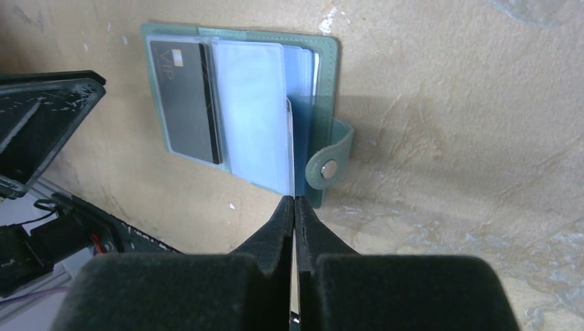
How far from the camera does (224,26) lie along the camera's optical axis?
0.185m

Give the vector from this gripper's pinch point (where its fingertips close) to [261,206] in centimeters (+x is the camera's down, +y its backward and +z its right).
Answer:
(1.3, -8.7, -2.7)

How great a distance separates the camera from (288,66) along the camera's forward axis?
161 mm

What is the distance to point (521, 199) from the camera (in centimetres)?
13.4

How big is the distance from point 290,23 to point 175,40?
0.279 ft

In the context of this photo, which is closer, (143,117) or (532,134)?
(532,134)

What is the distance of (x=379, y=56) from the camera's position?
14.3 centimetres

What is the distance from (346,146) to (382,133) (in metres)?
0.025

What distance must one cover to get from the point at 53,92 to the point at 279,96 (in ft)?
0.477

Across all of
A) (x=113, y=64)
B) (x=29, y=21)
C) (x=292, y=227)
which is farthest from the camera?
(x=29, y=21)

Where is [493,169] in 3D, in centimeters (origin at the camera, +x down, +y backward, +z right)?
(-0.1, -13.5, 8.9)

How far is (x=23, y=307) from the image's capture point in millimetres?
671

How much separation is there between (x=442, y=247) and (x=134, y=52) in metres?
0.270

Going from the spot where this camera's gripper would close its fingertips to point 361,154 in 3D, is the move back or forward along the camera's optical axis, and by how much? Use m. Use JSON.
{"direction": "forward", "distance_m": 0.020}

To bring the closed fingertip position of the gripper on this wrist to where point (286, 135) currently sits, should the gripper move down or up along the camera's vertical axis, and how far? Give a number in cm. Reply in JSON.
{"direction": "up", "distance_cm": 3.6}

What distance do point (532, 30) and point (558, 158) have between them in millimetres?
52

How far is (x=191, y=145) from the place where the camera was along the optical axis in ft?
0.761

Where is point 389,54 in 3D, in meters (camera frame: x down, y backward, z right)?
(-0.054, -0.140, 0.043)

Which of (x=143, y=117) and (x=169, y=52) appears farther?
(x=143, y=117)

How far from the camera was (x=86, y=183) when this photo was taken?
436mm

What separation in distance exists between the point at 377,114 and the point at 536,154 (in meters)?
0.071

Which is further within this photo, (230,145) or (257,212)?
(257,212)

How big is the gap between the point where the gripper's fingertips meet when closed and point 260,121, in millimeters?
63

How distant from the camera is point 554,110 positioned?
115 mm

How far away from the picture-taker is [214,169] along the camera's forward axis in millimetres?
251

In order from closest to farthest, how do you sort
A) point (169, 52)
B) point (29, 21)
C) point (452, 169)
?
point (452, 169) < point (169, 52) < point (29, 21)

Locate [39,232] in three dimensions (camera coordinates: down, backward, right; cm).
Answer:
(8.9, -42.9, -37.5)
